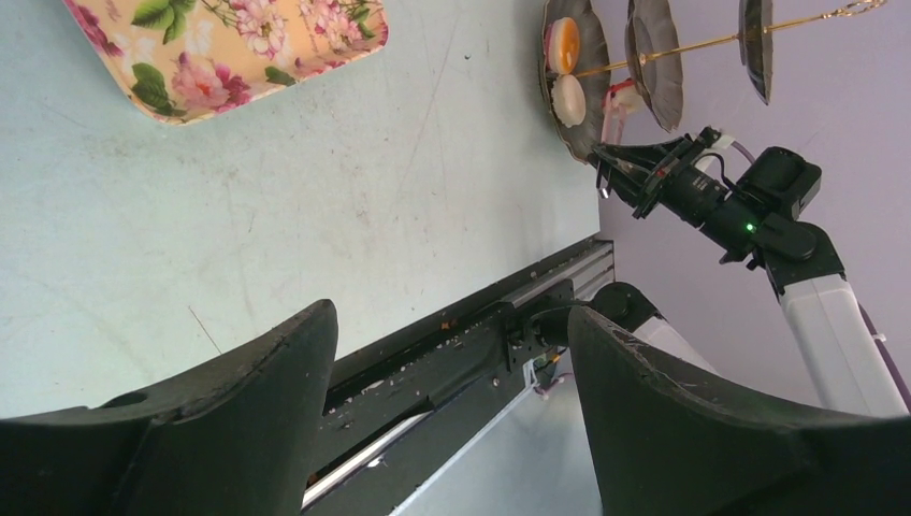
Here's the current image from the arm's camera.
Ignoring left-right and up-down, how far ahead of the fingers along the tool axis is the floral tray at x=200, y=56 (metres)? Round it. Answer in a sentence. Along the gripper's pointing direction, the floral tray at x=200, y=56 lies ahead of the fingertips by 0.18 m.
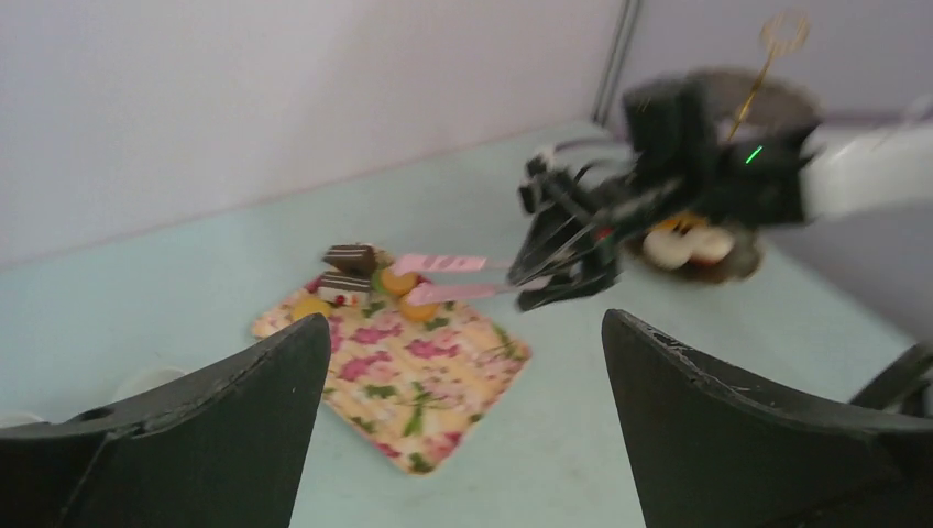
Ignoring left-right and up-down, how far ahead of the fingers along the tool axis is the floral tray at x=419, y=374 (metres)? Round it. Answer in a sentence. Along the gripper's pointing direction, the floral tray at x=419, y=374 lies ahead of the fingertips by 0.18 m.
